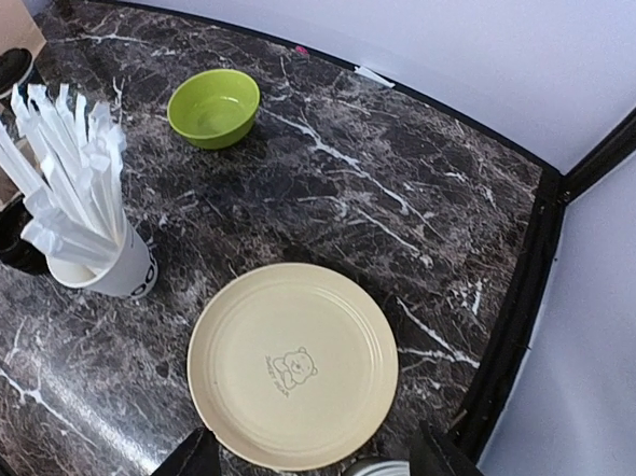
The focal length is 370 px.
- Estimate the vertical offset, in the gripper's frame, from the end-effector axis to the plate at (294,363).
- 16 cm down.
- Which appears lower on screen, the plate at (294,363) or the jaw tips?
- The jaw tips.
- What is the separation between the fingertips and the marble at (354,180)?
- 37 cm.
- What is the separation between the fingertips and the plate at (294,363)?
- 26 cm.
